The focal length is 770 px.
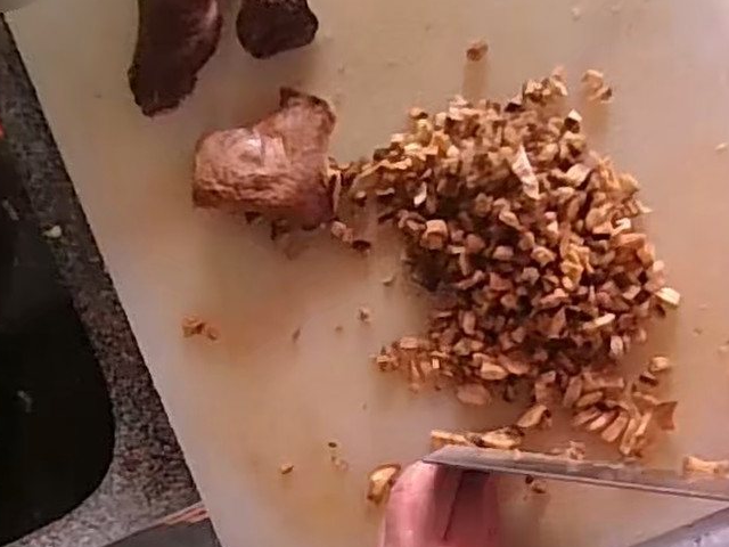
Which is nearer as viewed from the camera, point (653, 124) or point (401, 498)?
point (401, 498)

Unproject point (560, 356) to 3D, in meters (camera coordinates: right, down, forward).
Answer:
(0.108, 0.047, 0.413)

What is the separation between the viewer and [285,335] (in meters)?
0.449

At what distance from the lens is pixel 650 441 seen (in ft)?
1.311

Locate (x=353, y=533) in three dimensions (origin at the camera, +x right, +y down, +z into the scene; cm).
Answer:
(-0.6, 14.9, 41.9)

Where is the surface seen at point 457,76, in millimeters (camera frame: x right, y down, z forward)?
(55, -109, 468)

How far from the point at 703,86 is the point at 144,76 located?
0.321 meters

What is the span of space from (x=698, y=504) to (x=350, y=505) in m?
0.191

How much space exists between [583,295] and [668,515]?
0.419 feet

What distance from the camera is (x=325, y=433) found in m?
0.435

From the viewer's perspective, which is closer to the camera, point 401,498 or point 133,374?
point 401,498

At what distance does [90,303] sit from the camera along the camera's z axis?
48.8 centimetres

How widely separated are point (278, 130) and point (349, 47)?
0.219 feet

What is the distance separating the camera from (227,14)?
48.0 cm

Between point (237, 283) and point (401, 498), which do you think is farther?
point (237, 283)

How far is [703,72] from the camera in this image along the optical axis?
0.438m

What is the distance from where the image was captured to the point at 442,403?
1.404 feet

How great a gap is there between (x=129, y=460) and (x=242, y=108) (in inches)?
8.70

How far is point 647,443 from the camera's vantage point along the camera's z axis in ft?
1.312

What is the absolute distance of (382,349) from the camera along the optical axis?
43.8 cm

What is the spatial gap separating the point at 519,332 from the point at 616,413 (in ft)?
0.227
